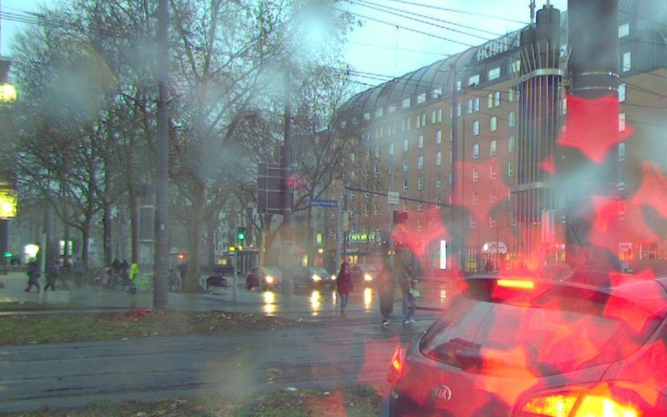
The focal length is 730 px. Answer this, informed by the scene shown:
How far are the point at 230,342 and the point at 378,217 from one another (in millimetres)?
8636

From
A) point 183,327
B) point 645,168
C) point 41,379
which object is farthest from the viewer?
point 645,168

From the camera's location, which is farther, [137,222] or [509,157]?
[137,222]

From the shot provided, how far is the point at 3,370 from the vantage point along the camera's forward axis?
33.7 feet

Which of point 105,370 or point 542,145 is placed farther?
point 105,370

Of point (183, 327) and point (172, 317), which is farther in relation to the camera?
point (172, 317)

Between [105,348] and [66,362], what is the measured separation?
5.82 feet

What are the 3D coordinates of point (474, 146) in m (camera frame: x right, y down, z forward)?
(1.22, -0.51, 6.19)

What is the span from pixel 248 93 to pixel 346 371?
30749mm

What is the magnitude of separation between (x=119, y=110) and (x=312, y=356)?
28555 mm

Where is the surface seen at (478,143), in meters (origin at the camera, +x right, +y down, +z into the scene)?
(1.24, -0.53, 6.13)

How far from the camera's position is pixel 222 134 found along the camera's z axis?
39.8 meters

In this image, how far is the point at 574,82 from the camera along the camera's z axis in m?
6.18

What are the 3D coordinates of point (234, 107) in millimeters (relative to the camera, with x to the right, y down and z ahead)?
(-4293, -4280, 33300)

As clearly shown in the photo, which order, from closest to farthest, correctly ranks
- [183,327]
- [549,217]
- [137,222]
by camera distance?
[549,217], [183,327], [137,222]

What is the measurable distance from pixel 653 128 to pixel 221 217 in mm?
44849

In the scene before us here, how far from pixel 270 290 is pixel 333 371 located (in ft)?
93.9

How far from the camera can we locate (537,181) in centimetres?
588

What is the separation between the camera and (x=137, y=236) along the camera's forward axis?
824 inches

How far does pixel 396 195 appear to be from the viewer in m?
21.2

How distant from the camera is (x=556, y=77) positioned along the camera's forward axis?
6137 mm

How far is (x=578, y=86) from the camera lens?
241 inches

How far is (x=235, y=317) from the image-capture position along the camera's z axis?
18.5m
